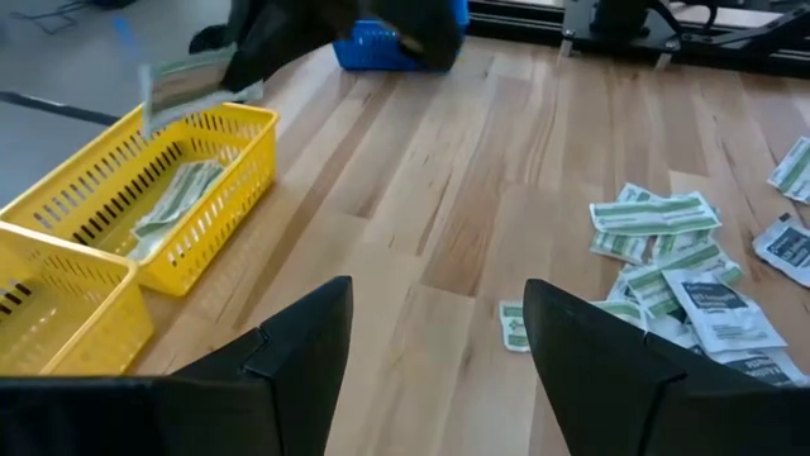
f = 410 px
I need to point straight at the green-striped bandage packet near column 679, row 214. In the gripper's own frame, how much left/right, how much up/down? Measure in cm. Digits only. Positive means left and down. -19.7, 3.9
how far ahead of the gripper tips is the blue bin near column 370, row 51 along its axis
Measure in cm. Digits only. 38.7
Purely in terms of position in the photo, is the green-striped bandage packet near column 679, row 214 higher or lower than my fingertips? Higher
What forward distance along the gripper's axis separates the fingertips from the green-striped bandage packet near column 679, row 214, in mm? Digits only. 201
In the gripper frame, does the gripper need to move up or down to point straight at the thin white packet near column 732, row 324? down
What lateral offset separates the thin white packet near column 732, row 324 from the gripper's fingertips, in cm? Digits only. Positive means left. -18.5
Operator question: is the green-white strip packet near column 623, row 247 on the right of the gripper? Yes
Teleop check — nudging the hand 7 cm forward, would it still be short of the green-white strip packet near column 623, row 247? Yes
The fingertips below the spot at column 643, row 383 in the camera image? No
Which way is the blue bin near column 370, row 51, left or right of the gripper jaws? left
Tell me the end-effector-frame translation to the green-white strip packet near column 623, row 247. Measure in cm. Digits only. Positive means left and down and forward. -14.4, 5.5, 17.4
